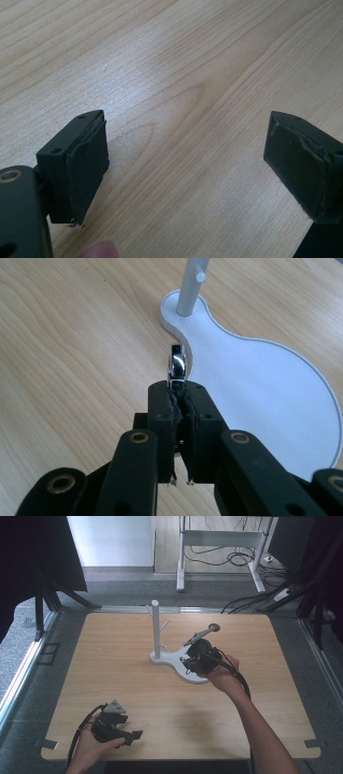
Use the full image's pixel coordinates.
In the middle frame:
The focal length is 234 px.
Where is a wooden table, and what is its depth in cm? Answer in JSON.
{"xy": [35, 339], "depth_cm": 27.3}
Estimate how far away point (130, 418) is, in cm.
24.6
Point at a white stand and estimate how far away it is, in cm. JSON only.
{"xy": [271, 387], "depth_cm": 25.4}
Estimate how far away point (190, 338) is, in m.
0.269
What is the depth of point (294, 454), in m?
0.230
